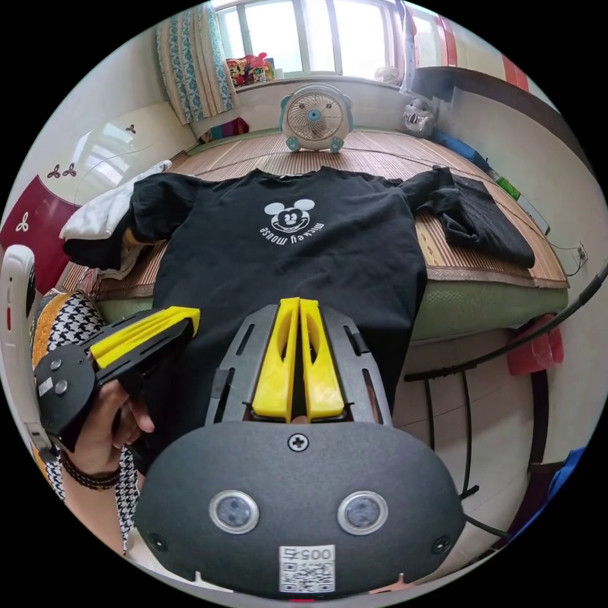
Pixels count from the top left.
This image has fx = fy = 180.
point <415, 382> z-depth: 756 mm
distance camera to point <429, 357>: 805 mm
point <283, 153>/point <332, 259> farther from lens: Point <283, 153>
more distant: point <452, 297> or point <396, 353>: Point <452, 297>
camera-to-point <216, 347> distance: 283 mm
